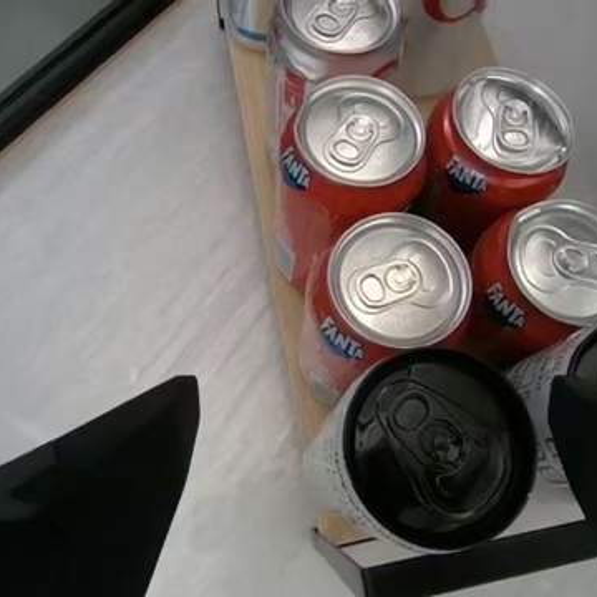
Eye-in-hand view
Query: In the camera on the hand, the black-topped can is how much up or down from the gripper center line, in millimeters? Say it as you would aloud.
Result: down thirty-three millimetres
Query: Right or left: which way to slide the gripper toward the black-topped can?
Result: right
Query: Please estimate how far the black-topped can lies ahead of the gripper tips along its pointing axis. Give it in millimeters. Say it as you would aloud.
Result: twenty-eight millimetres
